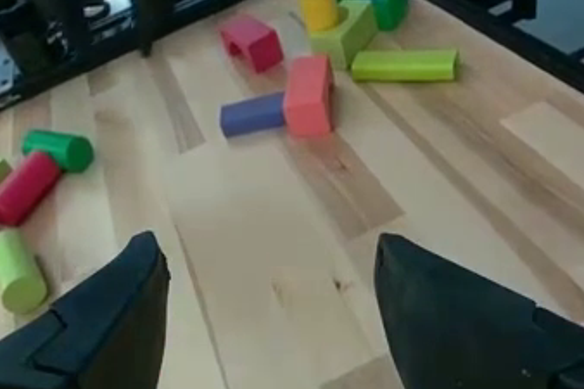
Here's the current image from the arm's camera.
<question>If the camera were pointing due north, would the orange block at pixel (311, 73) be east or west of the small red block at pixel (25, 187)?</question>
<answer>East</answer>
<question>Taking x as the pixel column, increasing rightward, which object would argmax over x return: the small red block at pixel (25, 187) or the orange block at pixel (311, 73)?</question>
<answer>The orange block</answer>
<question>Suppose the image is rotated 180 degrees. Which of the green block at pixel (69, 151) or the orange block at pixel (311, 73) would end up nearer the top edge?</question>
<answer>The green block</answer>
